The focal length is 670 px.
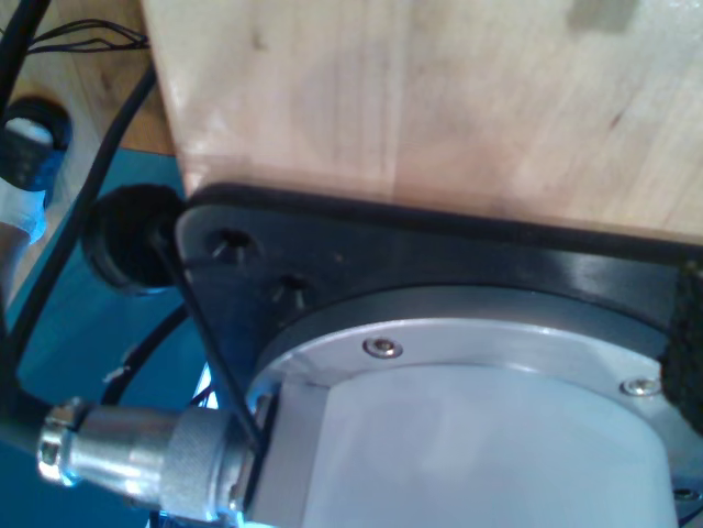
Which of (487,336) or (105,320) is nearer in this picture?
(487,336)

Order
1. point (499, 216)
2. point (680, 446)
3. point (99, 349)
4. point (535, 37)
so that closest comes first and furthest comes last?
point (535, 37), point (499, 216), point (680, 446), point (99, 349)

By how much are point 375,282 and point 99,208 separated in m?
0.059

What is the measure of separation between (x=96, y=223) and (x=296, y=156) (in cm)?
4.8

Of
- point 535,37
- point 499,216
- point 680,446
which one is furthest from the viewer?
point 680,446

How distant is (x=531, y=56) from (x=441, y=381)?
0.217ft

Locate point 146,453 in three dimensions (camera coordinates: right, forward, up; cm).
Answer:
(-4.5, 15.1, -4.2)

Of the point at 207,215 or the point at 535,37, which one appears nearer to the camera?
the point at 535,37

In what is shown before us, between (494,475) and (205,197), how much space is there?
0.247 feet

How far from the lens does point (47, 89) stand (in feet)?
3.391

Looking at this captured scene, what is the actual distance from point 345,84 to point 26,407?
11.1 centimetres

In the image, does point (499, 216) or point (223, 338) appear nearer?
point (499, 216)

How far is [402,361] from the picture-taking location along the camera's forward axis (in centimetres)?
14.2

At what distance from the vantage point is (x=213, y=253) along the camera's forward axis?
0.139m

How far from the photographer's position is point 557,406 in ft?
0.436

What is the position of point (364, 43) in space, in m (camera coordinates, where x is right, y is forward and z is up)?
(0.002, 0.101, 0.034)

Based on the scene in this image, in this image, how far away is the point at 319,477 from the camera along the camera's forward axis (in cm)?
13.6

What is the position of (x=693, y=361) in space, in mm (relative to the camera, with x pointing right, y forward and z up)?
(62, 121, -17)

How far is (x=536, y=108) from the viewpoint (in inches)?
4.11

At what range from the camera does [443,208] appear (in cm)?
12.4

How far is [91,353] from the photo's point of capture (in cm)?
87.7

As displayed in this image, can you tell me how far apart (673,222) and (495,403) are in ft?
0.152

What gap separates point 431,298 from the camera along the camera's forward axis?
0.131 metres
